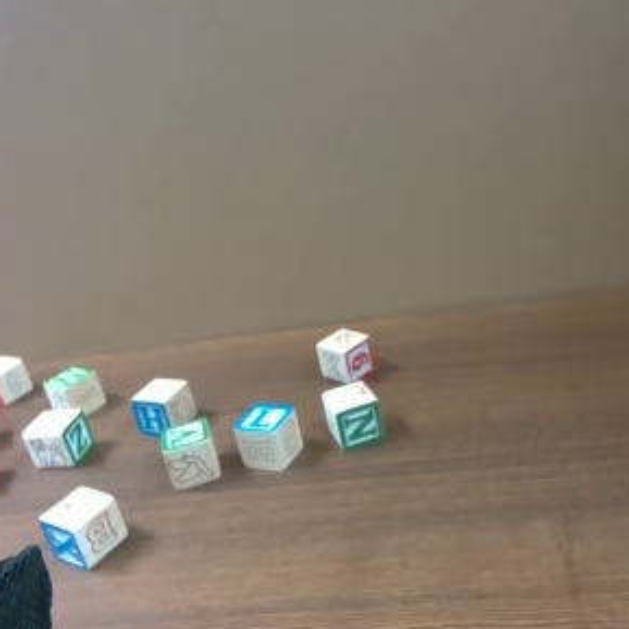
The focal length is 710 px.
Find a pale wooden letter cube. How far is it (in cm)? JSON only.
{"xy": [264, 429], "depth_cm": 43.7}
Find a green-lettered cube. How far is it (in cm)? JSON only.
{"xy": [188, 442], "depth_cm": 43.9}
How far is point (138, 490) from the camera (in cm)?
44.8
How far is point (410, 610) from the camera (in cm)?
32.8
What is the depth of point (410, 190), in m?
0.59
